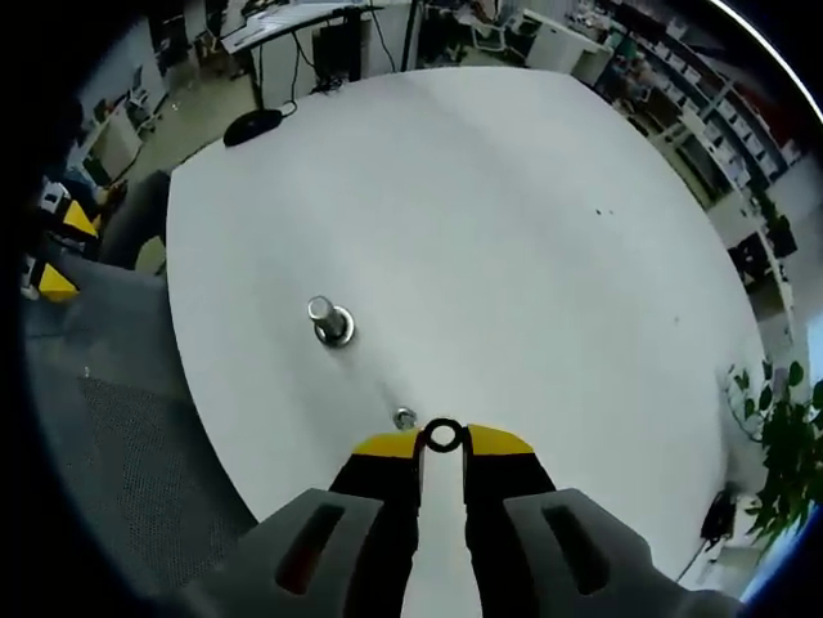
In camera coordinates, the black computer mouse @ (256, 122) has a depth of 30.1 centimeters.
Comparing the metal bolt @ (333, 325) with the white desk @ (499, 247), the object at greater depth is the white desk.
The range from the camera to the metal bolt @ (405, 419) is 22.4 centimeters.
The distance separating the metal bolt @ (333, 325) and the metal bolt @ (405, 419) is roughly 10.2 centimeters.
